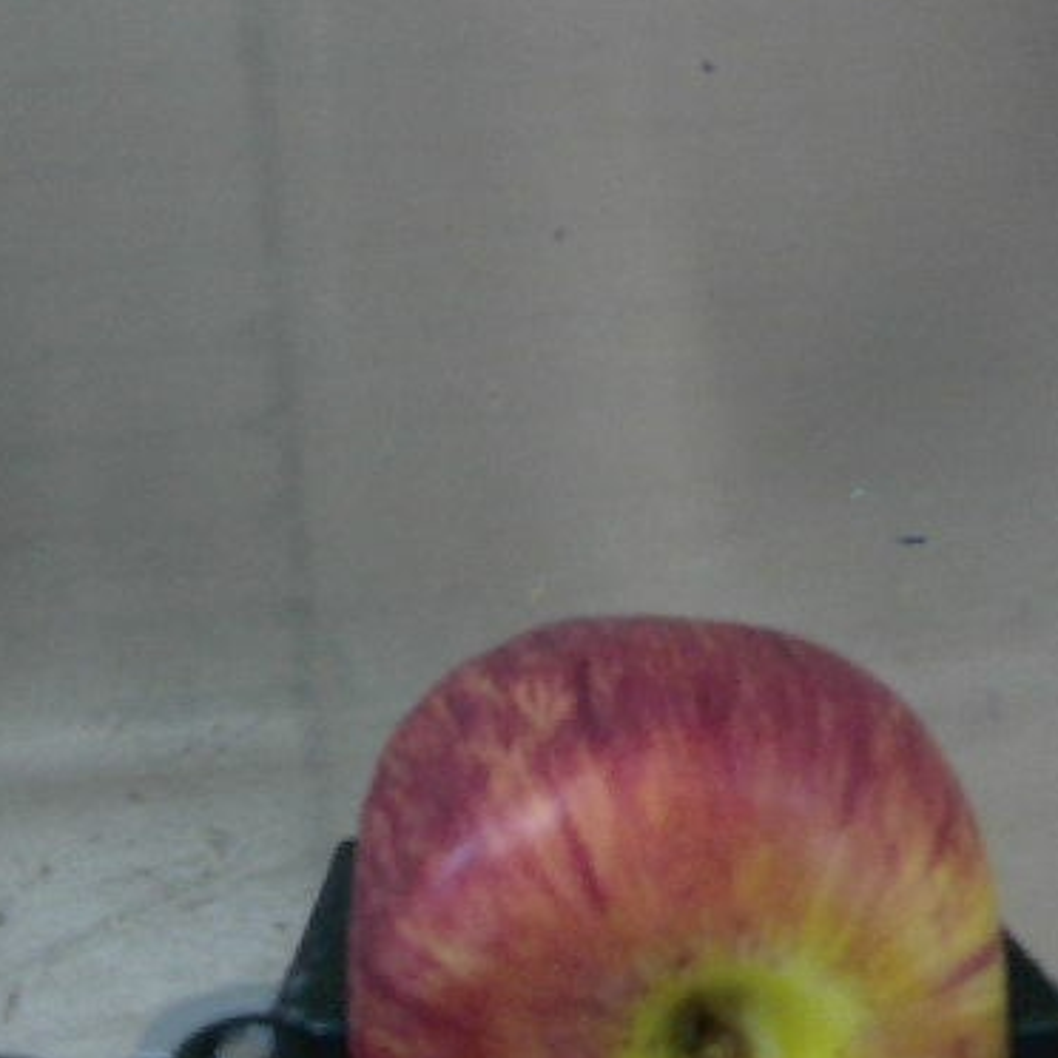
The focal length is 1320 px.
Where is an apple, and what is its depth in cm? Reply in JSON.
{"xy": [675, 871], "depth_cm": 10.8}
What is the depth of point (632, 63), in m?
0.284
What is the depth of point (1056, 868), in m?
0.292
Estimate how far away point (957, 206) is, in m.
0.286
